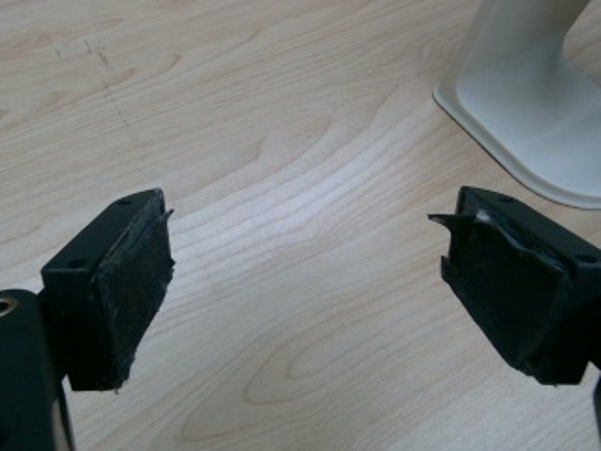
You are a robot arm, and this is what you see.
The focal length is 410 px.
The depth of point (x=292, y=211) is 23 cm.
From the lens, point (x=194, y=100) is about 27 cm away.
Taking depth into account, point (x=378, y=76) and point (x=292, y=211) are 13 cm apart.
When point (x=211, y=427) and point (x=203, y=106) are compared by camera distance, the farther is point (x=203, y=106).
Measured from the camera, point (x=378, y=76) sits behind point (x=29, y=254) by 9 cm.
